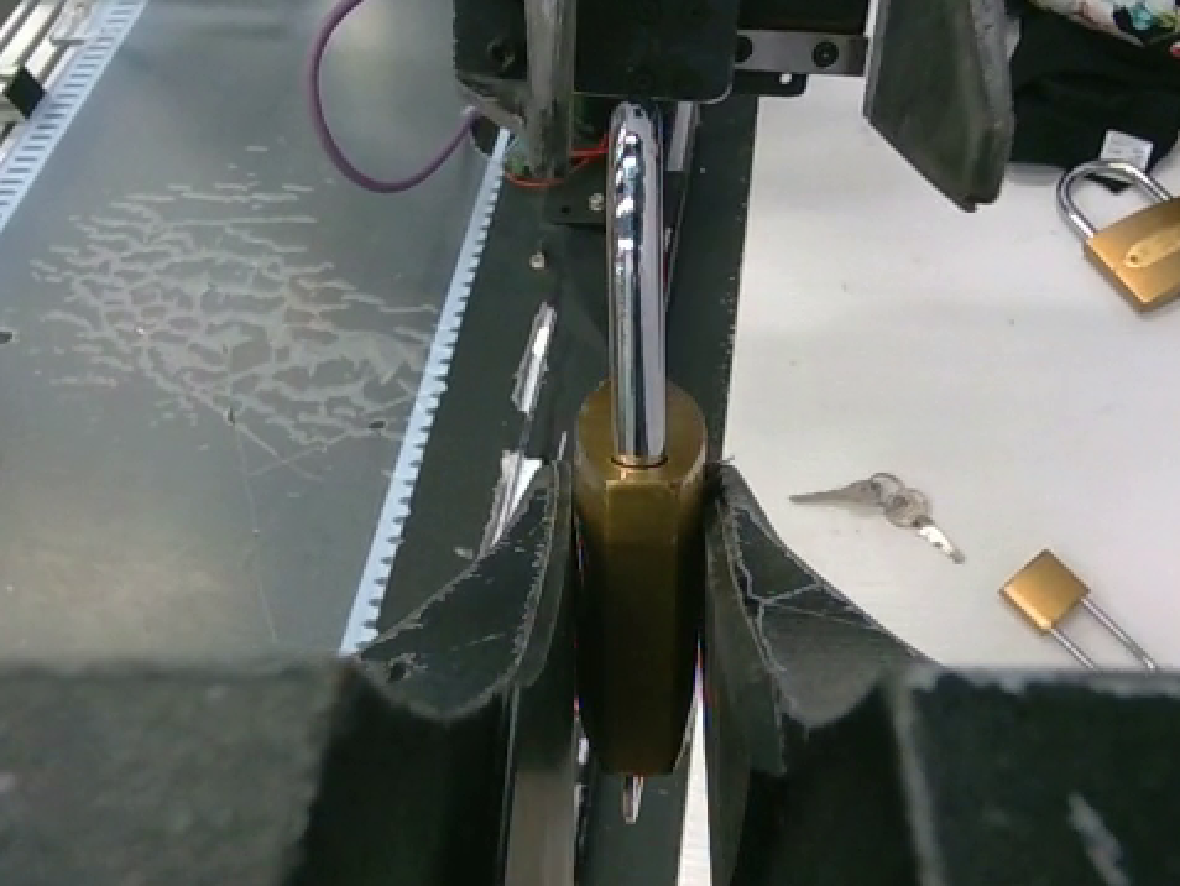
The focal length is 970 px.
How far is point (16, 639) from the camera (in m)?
0.484
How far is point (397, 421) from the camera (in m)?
0.527
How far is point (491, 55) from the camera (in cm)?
19.6
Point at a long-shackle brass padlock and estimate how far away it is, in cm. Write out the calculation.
Position in the image: (639, 426)
Edge pixels: (577, 459), (703, 463)
Apparent size = √((703 - 577)² + (463 - 459)²) = 126 px
Physical size ≈ 1.5 cm
Depth = focal length · physical size / apparent size = 970 · 1.5 / 126 = 11.5 cm
